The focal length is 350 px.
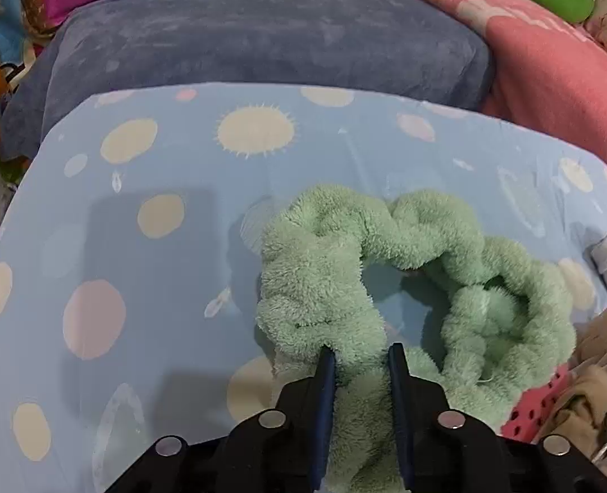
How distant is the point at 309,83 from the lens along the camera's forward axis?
0.399 m

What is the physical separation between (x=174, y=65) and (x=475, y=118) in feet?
1.063

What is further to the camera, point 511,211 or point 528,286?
point 511,211

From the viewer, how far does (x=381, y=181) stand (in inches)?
9.42

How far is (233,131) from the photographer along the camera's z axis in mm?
258

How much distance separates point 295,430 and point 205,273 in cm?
13.2

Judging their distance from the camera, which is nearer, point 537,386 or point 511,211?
point 537,386

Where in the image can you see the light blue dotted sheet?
[135,292]

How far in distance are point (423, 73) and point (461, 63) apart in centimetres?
8.8

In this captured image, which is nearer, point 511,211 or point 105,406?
point 105,406

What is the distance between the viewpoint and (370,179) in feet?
0.787

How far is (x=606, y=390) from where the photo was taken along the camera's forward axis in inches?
4.02

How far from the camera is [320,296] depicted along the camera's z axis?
4.56 inches

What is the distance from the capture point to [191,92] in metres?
0.286

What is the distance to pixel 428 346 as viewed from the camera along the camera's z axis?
17.6 centimetres

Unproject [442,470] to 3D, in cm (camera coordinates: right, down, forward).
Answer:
(2.9, 4.9, 6.0)

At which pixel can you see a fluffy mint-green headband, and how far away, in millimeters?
(416, 286), 197 millimeters

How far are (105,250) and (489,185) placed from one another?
0.943 feet

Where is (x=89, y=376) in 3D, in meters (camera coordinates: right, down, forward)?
(-0.122, 0.068, 0.154)

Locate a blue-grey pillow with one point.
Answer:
(260, 39)
